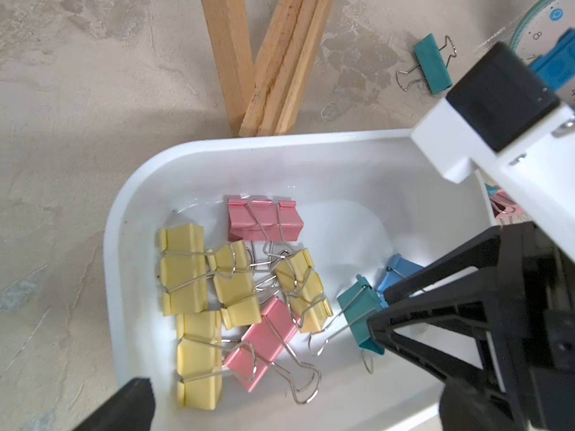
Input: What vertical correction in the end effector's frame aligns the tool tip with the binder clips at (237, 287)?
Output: down 36 millimeters
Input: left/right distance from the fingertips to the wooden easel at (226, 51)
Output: left 37 millimeters
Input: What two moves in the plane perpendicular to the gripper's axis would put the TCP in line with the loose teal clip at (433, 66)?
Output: right 130 millimeters / up 80 millimeters
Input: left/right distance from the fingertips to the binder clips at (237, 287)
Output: left 41 millimeters
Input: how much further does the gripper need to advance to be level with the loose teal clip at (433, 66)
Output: around 269 millimeters
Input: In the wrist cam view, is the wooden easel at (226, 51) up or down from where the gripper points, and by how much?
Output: up 90 millimeters
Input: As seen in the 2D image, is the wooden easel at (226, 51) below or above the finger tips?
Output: above
